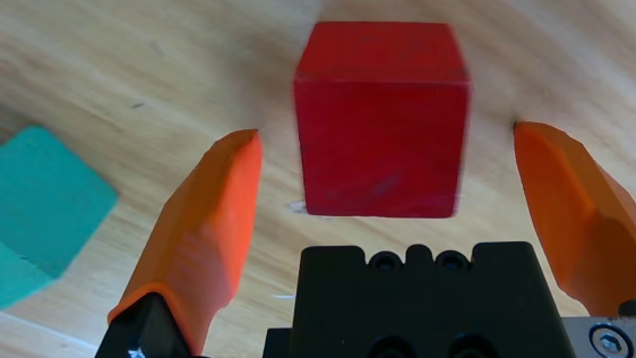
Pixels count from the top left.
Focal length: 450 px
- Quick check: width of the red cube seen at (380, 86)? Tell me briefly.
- I'd put it at 1.5 in.
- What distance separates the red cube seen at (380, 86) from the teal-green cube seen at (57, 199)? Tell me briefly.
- Just about 4.8 in.
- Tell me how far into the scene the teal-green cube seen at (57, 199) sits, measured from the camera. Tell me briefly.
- Its depth is about 5.8 in.
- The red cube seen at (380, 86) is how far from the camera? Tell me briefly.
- The red cube seen at (380, 86) sits about 3.9 in away.
